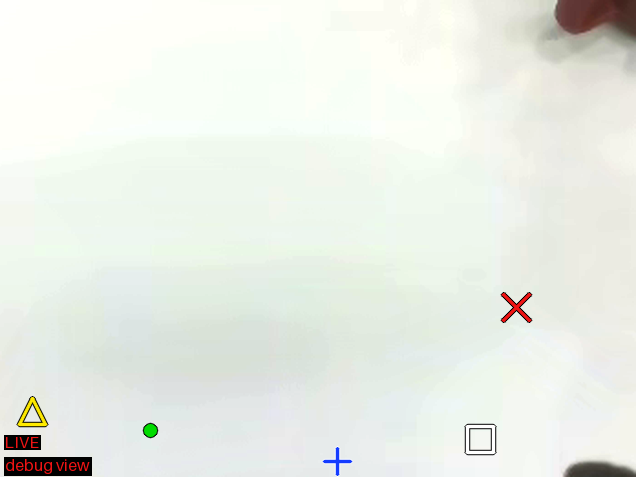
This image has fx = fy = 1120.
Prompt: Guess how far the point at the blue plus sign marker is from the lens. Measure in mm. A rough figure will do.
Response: 470 mm

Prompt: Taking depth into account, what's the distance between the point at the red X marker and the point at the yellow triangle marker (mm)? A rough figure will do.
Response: 219 mm

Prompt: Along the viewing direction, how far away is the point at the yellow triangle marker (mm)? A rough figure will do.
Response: 477 mm

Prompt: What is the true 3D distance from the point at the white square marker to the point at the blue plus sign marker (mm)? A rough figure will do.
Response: 62 mm

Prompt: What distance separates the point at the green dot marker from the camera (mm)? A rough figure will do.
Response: 475 mm

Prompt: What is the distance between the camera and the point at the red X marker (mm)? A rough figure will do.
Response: 506 mm

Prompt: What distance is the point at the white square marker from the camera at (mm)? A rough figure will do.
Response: 476 mm

